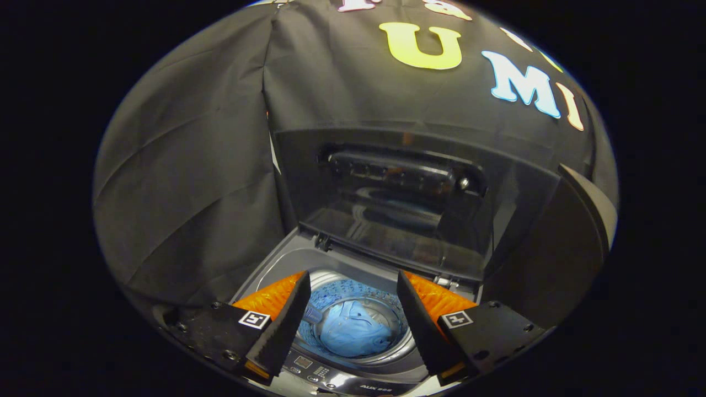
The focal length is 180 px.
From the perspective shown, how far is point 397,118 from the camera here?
1.944 ft

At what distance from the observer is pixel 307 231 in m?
0.38

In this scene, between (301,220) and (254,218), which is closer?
(301,220)

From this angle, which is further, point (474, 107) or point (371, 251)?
point (474, 107)

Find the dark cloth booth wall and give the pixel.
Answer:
[188,182]

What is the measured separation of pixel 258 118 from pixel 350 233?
61.3 cm

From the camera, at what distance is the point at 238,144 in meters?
0.51

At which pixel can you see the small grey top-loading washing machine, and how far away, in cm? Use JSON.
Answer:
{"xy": [287, 257], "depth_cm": 33.1}

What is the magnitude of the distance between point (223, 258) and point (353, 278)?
2.005 ft

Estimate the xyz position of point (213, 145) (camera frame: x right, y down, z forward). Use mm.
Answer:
(-496, -239, 436)

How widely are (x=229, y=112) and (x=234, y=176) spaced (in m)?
0.28

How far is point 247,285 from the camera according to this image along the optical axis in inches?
10.04

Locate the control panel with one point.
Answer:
[316, 370]

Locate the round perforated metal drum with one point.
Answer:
[341,290]

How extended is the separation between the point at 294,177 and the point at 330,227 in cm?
12.3

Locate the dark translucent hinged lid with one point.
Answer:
(397, 220)

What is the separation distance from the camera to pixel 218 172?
1.601ft

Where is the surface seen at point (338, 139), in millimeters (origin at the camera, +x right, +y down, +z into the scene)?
(-24, -90, 201)

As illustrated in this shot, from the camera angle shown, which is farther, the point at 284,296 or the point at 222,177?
the point at 222,177

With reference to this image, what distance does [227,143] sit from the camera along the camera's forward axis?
47.7 centimetres

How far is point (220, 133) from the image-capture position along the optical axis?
43.9cm

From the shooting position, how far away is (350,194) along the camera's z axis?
0.822 ft
